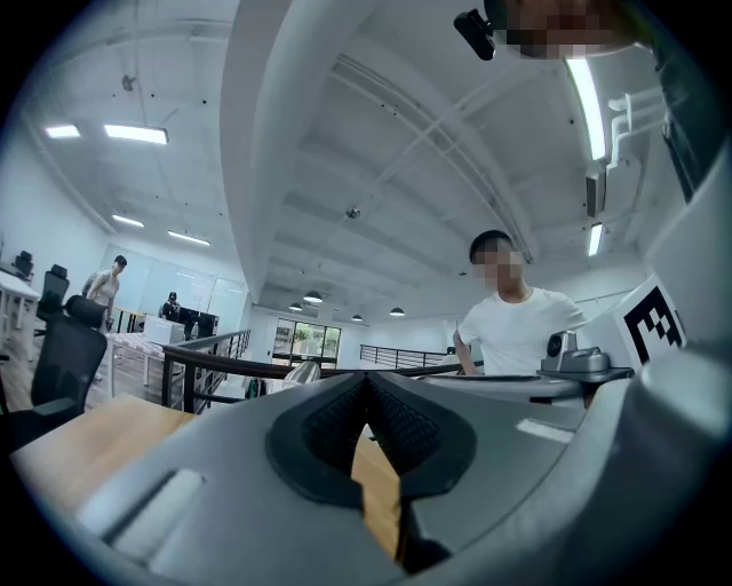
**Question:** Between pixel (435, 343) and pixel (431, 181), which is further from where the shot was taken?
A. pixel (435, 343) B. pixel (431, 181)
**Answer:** A

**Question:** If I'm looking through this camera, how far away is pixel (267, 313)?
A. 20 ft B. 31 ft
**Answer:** A

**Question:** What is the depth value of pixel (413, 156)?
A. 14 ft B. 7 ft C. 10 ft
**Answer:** B

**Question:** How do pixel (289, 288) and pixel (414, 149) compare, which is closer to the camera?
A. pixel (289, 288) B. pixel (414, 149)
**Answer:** B

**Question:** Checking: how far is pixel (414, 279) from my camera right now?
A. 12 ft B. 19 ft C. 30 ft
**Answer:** B

